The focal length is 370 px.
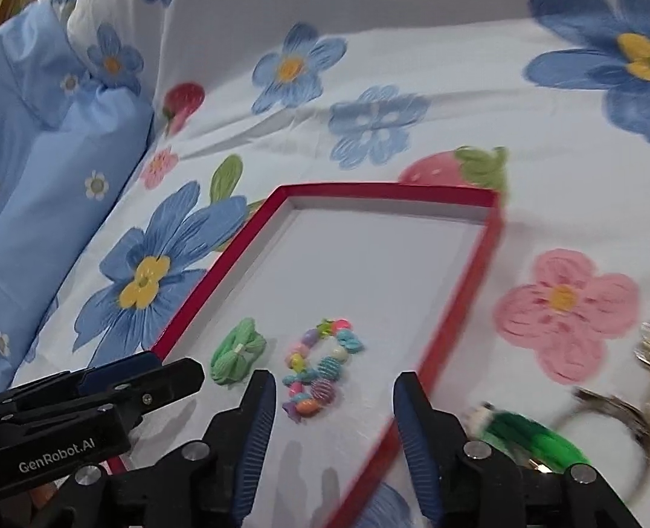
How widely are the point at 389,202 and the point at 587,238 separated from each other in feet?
0.485

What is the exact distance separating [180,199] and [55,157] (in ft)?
1.081

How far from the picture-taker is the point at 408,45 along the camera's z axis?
1.179 ft

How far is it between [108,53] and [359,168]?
1.901ft

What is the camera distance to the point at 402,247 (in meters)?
0.257

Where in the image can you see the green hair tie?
[532,435]

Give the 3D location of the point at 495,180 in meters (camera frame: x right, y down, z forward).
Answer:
(0.123, -0.062, 0.246)

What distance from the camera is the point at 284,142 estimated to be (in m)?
0.418

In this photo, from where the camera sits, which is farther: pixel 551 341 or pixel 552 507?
pixel 551 341

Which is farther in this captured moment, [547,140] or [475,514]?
[547,140]

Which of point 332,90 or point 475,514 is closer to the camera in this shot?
point 475,514

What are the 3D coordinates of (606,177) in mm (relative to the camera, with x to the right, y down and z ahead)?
(190, -62, 194)

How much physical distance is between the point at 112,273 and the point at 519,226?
0.474 meters

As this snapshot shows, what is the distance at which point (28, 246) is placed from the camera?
0.475 metres

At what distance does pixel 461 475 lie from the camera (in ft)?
0.232

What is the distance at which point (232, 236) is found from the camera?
1.198ft

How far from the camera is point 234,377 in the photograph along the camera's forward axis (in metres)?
0.248

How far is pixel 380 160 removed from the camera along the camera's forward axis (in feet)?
1.112
